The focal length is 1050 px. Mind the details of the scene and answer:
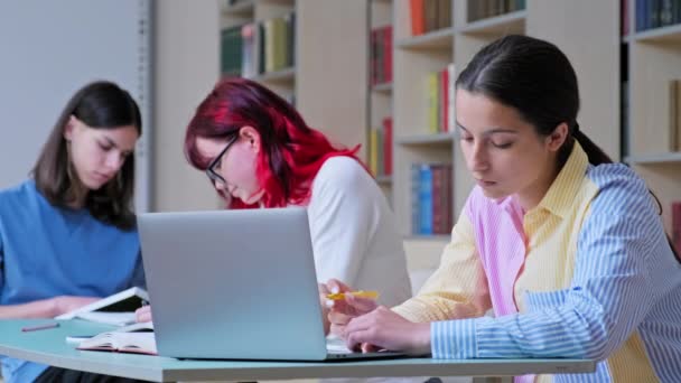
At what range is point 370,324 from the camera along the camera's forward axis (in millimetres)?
1393

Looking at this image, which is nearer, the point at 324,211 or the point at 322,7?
the point at 324,211

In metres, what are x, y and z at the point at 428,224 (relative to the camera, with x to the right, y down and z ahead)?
(0.34, 0.13, 4.03)

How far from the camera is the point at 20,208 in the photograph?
2713mm

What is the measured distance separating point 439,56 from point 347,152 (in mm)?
1982

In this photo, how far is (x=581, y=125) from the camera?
3312 millimetres

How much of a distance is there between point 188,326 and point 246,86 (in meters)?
1.03

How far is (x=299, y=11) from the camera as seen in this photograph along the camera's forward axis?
4.51 m

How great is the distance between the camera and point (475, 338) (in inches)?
53.7

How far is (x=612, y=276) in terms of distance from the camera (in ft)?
4.61

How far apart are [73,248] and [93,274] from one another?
0.29 ft

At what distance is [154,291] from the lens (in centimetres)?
139

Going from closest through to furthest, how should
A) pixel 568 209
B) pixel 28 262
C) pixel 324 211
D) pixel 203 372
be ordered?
1. pixel 203 372
2. pixel 568 209
3. pixel 324 211
4. pixel 28 262

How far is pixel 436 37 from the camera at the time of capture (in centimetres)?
393

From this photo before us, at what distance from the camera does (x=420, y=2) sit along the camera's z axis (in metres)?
4.06

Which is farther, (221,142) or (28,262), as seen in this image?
(28,262)

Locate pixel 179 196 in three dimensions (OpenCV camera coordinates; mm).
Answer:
(-814, 26, 5293)

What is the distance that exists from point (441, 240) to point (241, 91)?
1.67 metres

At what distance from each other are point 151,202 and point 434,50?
1.97m

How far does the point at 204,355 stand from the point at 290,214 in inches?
9.0

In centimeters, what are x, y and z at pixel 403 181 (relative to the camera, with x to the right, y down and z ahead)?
(25, -4, 413)

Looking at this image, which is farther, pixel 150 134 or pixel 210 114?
pixel 150 134

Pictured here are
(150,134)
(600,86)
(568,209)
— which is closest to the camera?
(568,209)
